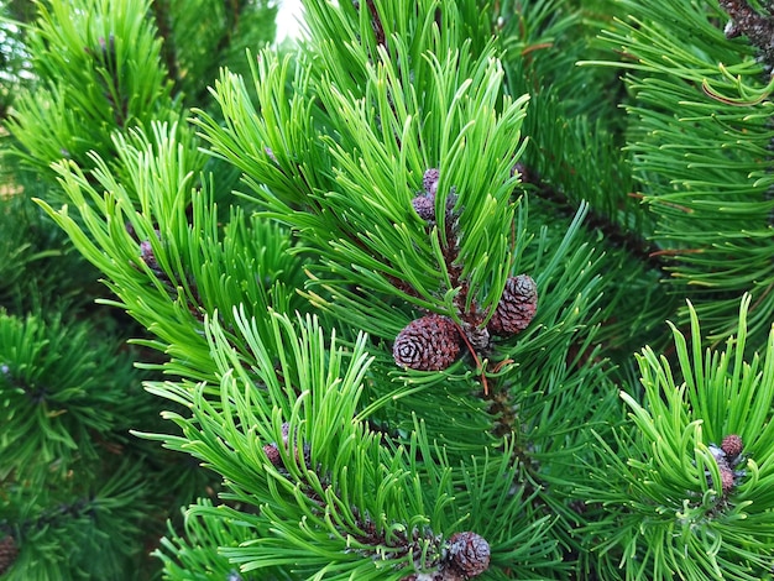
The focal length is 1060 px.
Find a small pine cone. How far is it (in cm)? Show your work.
Location: (427, 344)
Edge pixels: (392, 355), (459, 334)
Size in the image = √((459 - 392)² + (355 - 334)²) = 70 px
Real size ≈ 3.2 cm
Distance = focal length × real size / size in the image = 1060 × 3.2 / 70 = 48.5 cm
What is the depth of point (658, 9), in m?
0.58
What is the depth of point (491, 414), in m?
0.54
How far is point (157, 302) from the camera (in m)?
0.54
